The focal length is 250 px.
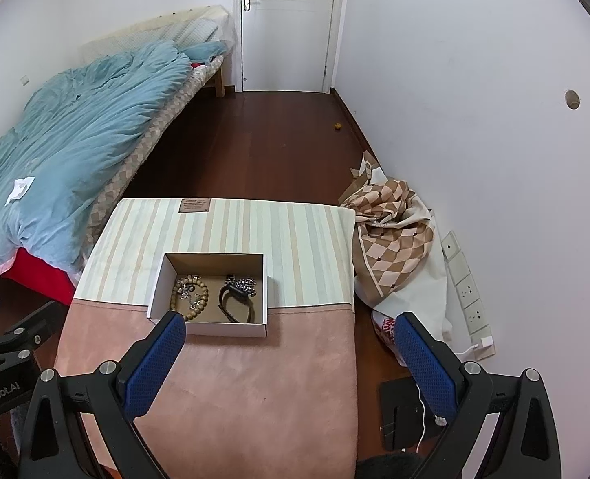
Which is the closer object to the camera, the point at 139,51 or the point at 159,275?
the point at 159,275

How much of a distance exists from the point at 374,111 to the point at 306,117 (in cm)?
64.5

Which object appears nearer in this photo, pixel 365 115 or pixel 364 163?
pixel 364 163

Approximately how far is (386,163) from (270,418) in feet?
4.261

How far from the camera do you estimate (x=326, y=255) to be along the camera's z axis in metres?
0.497

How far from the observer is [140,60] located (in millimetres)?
1170

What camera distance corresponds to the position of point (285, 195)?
1.259m

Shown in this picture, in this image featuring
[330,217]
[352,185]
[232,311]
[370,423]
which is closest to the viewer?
[232,311]

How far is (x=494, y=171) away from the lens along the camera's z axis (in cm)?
53.2

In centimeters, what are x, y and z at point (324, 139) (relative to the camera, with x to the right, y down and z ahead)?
(20.6, -69.1, 163.6)

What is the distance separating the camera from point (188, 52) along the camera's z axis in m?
1.342

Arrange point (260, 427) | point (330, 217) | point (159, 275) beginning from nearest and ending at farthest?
point (260, 427) < point (159, 275) < point (330, 217)

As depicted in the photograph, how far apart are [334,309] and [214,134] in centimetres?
159.2

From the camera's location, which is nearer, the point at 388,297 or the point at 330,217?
the point at 330,217

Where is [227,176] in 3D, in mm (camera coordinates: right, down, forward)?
(-368, -350, 1323)

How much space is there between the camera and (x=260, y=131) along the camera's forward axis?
1.648m

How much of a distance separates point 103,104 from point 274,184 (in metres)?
0.945

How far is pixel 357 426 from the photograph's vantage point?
30.4cm

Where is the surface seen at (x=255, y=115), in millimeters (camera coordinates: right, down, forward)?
(-311, -990, 1808)

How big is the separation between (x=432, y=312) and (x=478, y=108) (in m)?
0.663

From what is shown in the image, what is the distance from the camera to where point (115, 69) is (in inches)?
45.01

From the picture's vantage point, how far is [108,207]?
1.930 ft

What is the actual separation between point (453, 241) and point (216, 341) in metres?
0.786
